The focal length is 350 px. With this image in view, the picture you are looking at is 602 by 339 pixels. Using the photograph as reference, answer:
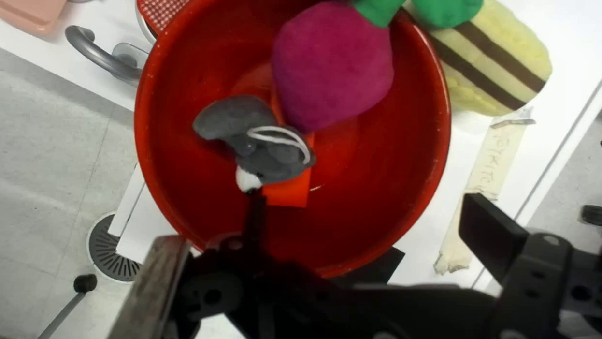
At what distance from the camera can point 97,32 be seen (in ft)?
1.897

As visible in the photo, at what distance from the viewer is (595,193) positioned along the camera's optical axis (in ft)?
3.780

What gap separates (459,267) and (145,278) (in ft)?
0.735

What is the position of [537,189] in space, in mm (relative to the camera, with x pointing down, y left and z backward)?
(14, -164, -246)

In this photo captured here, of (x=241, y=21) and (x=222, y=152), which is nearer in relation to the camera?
(x=241, y=21)

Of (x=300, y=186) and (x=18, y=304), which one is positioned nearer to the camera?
(x=300, y=186)

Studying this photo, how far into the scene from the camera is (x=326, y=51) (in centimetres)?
16.2

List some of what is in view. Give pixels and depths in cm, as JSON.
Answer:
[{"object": "purple toy", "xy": [334, 67], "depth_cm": 16.5}, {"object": "red bowl", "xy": [404, 224], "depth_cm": 19.2}, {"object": "grey plush animal", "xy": [264, 151], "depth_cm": 19.0}]

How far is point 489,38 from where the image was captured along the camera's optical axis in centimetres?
18.3

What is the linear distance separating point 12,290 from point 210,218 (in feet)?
4.483

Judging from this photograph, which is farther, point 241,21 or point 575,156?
point 575,156

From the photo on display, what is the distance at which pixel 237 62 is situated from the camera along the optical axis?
214mm

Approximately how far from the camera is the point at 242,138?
190mm

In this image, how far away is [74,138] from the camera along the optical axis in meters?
1.079

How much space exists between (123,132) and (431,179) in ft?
3.585

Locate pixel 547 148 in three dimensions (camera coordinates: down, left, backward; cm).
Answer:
(-1.5, -16.8, -24.2)

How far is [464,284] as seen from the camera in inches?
10.06

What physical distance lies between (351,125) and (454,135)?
7.1cm
